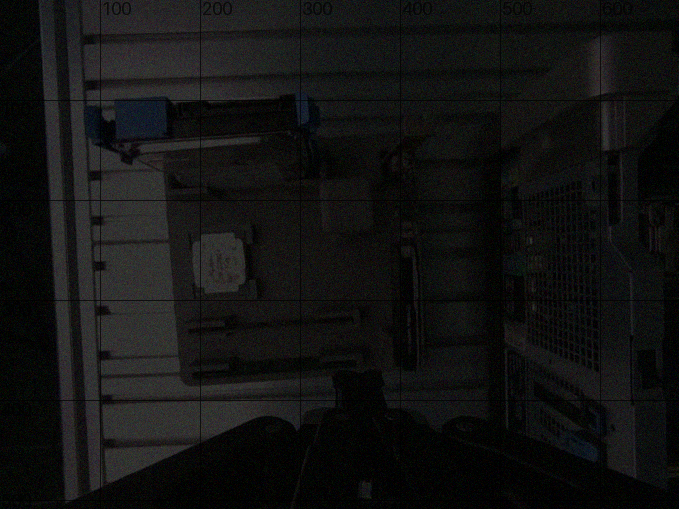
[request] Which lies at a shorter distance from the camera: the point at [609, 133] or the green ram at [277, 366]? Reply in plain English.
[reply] Going with the point at [609, 133].
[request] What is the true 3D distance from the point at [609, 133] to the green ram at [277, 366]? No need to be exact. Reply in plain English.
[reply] Just about 28 cm.
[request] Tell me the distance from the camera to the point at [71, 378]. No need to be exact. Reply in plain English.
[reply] It's roughly 37 cm from the lens.
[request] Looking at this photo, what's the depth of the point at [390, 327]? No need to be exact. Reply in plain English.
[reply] 36 cm or so.
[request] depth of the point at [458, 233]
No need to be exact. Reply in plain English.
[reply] It's about 37 cm away.
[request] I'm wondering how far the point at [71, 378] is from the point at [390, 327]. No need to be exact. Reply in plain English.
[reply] The distance is about 29 cm.
